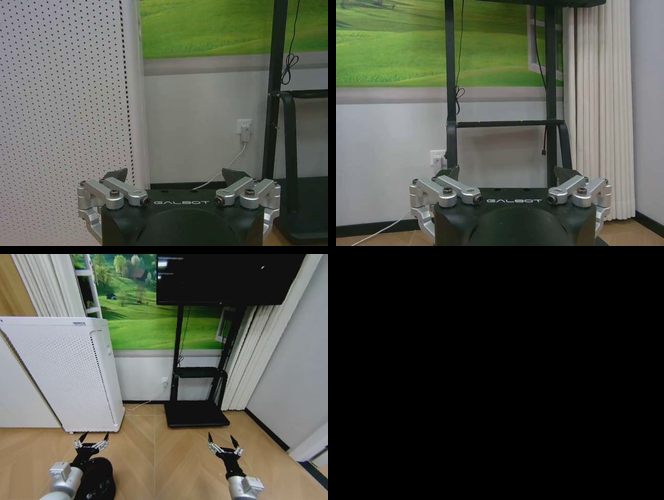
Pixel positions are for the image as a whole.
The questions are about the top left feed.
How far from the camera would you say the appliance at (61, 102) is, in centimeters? 44.3 cm
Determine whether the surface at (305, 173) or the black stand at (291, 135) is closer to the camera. The black stand at (291, 135)
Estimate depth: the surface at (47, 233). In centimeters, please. 52.2 cm
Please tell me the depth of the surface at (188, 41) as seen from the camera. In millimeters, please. 808 mm
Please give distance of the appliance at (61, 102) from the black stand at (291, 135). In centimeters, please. 77.8 cm
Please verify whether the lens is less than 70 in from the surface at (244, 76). Yes
